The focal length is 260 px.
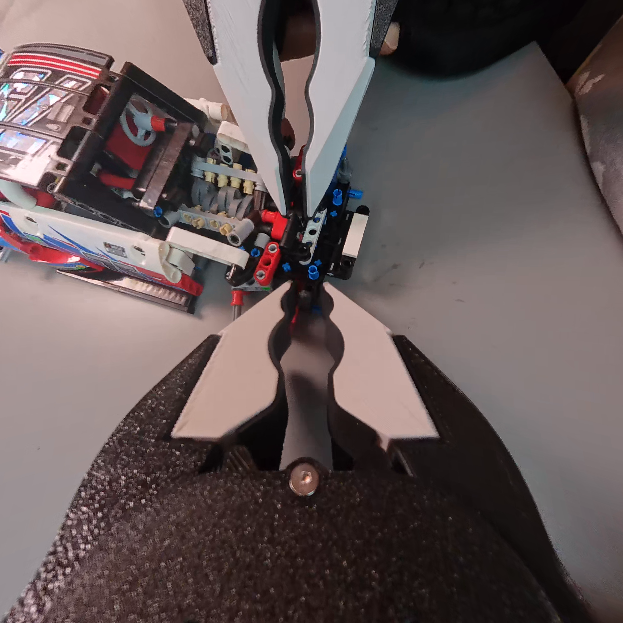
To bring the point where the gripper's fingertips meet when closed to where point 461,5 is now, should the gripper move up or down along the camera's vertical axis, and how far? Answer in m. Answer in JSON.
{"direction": "up", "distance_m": 0.192}

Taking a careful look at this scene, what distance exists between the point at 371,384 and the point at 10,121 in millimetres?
189

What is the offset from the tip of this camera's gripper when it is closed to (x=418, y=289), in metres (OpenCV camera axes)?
(0.064, 0.001, 0.004)

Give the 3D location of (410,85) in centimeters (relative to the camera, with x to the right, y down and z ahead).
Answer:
(7.2, -16.4, 19.0)

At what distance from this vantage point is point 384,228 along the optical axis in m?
0.167

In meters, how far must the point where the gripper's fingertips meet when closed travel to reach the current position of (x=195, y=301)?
0.075

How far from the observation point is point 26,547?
5.54 inches

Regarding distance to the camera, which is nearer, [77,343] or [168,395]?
[168,395]

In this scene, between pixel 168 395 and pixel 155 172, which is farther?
pixel 155 172

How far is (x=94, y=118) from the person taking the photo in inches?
4.57

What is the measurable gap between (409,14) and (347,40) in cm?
14.4

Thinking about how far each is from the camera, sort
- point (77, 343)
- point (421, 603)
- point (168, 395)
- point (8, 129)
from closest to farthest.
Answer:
point (421, 603)
point (168, 395)
point (8, 129)
point (77, 343)

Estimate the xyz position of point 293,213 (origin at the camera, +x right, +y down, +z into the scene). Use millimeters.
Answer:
(-10, -51, 136)

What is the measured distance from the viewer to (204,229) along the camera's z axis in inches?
5.70

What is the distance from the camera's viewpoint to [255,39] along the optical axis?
0.100 meters

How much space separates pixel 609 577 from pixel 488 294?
13.8 centimetres

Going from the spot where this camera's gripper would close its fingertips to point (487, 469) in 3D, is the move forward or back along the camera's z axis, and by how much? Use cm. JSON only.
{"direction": "back", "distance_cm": 9.5}

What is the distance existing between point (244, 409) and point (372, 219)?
0.471 feet

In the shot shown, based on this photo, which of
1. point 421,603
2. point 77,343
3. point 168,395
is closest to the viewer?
point 421,603

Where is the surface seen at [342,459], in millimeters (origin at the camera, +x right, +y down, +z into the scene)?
(17, 79, 139)

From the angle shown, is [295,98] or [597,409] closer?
[597,409]

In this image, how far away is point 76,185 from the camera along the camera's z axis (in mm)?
112

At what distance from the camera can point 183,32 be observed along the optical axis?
221 mm

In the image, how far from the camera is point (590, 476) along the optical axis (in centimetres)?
12.8

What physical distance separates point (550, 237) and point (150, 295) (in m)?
0.246

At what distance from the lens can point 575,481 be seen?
128mm

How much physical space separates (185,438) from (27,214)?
0.157 meters
